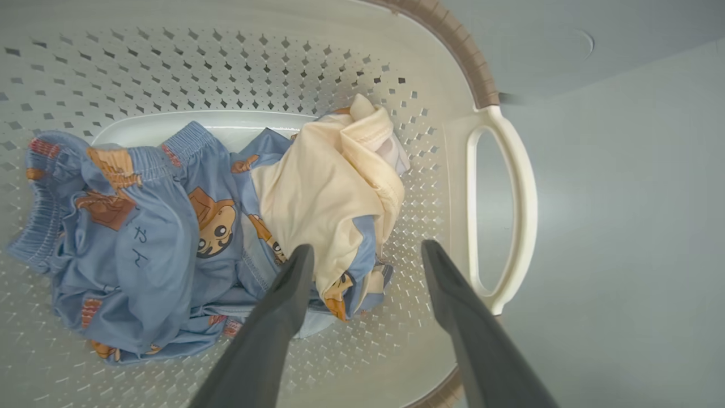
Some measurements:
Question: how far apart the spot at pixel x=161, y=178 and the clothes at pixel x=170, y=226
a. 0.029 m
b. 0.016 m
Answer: a

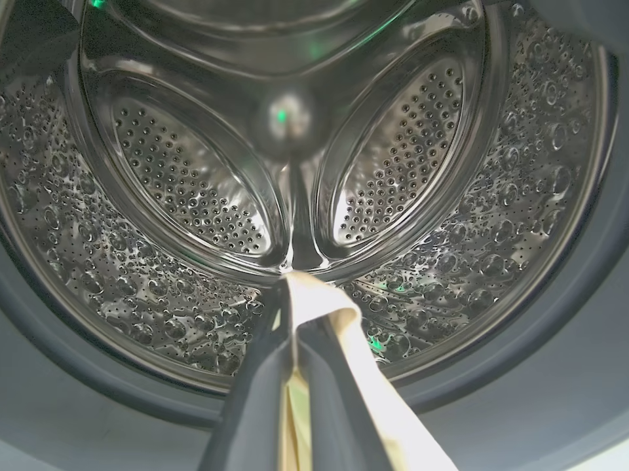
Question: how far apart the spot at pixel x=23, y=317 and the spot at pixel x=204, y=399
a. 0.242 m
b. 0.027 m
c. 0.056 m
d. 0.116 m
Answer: d

